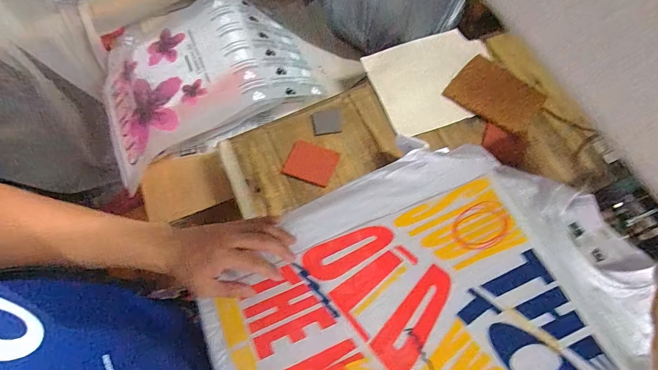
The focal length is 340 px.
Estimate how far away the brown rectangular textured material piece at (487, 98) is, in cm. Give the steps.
Edges: (458, 72), (533, 118)
Real size ≈ 17.4 cm
Size in the image = √((533 - 458)² + (118 - 72)²) = 88 px
Distance = focal length · real size / size in the image = 340 · 17.4 / 88 = 67.2 cm
